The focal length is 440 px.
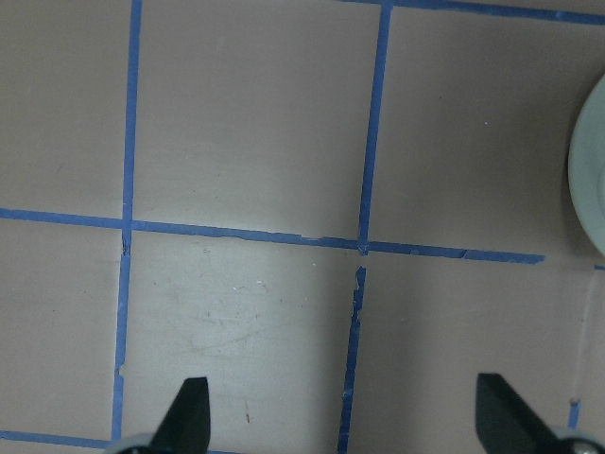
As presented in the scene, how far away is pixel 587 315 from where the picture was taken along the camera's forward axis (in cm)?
45.1

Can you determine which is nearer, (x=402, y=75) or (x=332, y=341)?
(x=402, y=75)

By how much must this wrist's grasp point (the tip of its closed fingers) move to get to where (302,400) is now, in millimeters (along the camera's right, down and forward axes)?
(-16, 126, 302)

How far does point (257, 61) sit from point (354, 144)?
125mm

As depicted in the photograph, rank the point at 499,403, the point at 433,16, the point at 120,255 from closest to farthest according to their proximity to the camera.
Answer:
1. the point at 499,403
2. the point at 433,16
3. the point at 120,255

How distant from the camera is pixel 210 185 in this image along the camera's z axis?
1.448 ft

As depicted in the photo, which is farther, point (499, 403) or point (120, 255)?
point (120, 255)

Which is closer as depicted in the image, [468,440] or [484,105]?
[484,105]

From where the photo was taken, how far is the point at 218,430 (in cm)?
46.7

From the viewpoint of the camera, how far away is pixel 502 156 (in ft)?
1.429

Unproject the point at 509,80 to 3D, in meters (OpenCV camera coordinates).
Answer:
(0.198, -0.142, 0.428)

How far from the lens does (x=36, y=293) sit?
1.489 feet

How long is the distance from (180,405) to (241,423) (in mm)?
377

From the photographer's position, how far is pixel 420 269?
448 mm

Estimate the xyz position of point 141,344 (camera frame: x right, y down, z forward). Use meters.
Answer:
(-0.174, 0.124, 0.458)

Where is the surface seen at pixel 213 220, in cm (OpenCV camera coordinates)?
(-9.5, -0.5, 44.5)

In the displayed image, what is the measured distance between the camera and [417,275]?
0.449 m

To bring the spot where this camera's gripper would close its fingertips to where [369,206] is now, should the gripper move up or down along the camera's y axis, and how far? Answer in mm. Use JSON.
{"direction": "up", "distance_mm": 78}

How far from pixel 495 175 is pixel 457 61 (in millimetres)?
118

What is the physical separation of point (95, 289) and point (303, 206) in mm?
233

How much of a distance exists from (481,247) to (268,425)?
29.1cm

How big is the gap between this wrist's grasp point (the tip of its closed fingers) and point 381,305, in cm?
30.0

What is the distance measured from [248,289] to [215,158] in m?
0.138

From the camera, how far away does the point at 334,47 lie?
0.426 m

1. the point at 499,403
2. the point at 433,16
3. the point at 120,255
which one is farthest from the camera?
the point at 120,255

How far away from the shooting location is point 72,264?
450 mm

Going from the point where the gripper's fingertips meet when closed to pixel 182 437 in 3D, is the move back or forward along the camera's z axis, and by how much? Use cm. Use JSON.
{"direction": "back", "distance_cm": 4.4}
